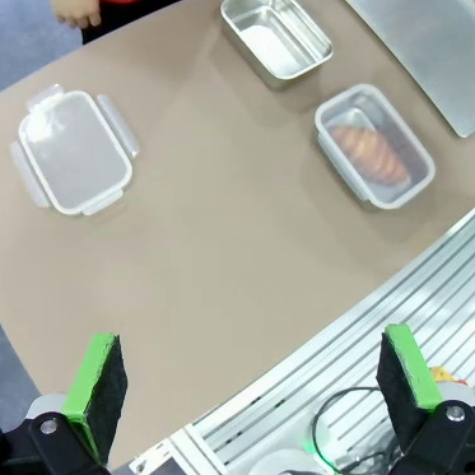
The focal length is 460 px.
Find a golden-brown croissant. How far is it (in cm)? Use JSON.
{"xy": [363, 145], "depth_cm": 72.9}
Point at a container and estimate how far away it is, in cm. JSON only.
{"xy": [270, 28], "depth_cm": 78.0}
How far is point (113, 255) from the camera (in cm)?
63.4
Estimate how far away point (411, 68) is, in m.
0.799
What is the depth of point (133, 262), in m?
0.637
